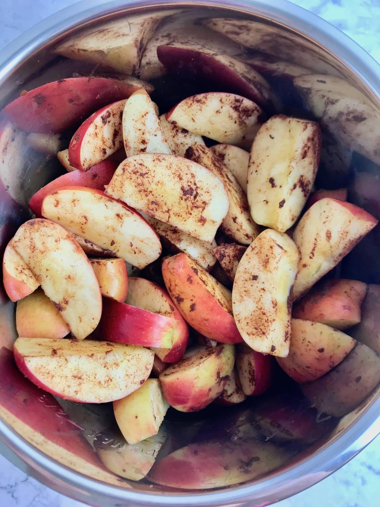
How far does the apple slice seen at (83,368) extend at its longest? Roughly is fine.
I'd say 3 inches.
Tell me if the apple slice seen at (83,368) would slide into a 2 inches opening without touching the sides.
yes
